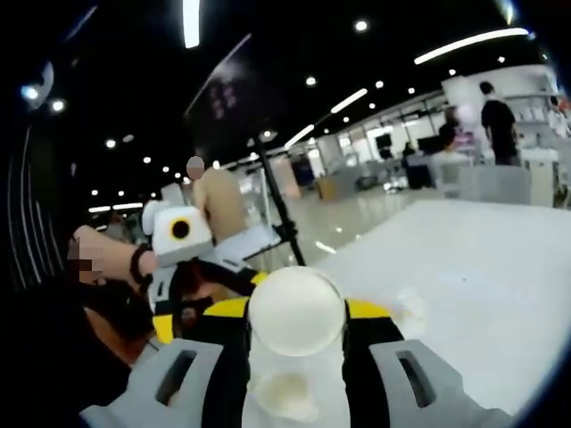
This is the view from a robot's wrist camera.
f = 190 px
**From the spot at pixel column 295, row 190, how far is the held cup seen at column 296, row 312 (feet)?**
18.9

**Estimate the camera's range to the held cup seen at column 296, row 312. I need it in feet.**
0.3

**How much farther than the spot at pixel column 348, row 227 is the spot at pixel column 295, row 190 from the camera (feet)?**
8.0

**What is the direct line distance between the spot at pixel column 249, row 93 and the spot at pixel column 279, row 140 (feet)?**
17.8

**For this image, determine the depth of the spot at pixel column 427, row 275. I need it in feet.**
1.3

**Depth to the spot at pixel column 249, row 93, please. I need it in feet.**
1.7

**what is distance of the spot at pixel column 279, row 140 to the camera
I need it in feet.**
18.2

